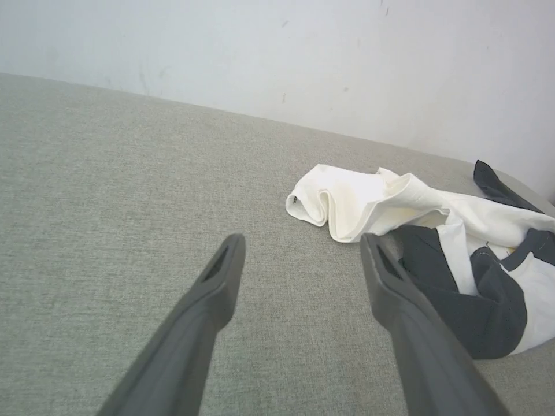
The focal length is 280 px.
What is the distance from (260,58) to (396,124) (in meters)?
0.342

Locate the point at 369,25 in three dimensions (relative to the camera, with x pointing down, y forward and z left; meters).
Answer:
(-0.338, 0.501, -0.167)

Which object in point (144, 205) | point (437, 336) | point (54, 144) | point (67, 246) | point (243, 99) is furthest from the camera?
point (243, 99)

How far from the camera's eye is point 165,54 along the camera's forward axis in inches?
20.12

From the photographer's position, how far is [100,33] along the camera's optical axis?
0.481m

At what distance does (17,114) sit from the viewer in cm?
30.0

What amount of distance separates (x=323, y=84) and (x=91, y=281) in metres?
0.527

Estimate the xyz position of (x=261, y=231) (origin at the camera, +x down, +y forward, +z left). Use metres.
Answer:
(0.019, 0.231, 0.012)

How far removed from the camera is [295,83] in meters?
0.562

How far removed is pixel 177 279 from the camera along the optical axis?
7.45 inches

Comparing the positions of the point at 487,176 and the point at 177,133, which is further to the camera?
the point at 487,176

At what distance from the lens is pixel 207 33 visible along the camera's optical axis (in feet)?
1.618

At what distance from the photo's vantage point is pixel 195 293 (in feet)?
0.256

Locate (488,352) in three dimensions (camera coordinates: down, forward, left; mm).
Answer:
(104, 187, -149)

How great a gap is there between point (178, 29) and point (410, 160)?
0.439 m

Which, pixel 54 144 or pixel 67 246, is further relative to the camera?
pixel 54 144

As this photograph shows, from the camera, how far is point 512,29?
51.6cm

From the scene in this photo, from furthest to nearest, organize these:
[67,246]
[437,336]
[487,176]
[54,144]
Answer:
[487,176]
[54,144]
[67,246]
[437,336]

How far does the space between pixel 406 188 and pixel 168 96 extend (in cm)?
50.3

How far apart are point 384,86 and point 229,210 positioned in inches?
19.76

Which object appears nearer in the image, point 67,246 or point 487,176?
point 67,246

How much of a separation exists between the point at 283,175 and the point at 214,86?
0.344m

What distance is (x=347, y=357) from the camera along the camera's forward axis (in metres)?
0.178
